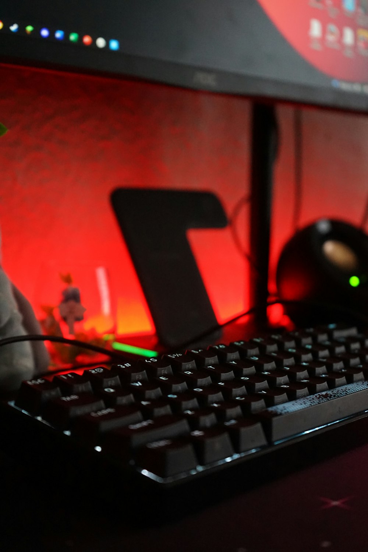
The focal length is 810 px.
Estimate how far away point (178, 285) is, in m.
0.52
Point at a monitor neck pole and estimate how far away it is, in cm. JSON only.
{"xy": [262, 204], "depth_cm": 63.7}
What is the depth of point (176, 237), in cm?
53.8
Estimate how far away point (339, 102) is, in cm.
60.1
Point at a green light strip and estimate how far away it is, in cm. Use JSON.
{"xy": [133, 349], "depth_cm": 50.4}
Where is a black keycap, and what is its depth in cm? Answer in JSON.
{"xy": [144, 434], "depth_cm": 31.8}
